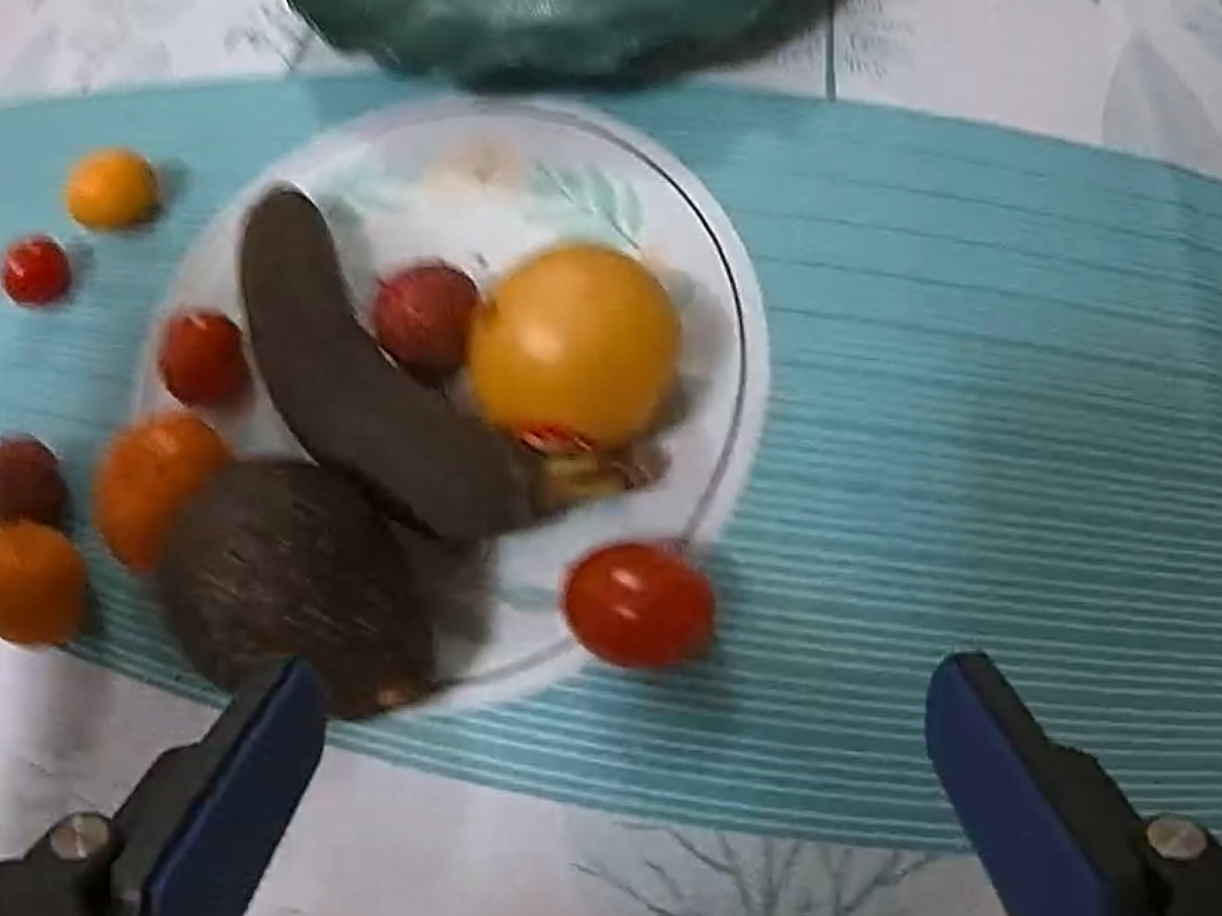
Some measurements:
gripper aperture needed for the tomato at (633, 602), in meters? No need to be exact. approximately 0.04 m
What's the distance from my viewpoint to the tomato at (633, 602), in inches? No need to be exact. approximately 7 in
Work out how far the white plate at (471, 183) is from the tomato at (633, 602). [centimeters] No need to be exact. approximately 15 cm
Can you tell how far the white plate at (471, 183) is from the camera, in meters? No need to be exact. approximately 0.27 m
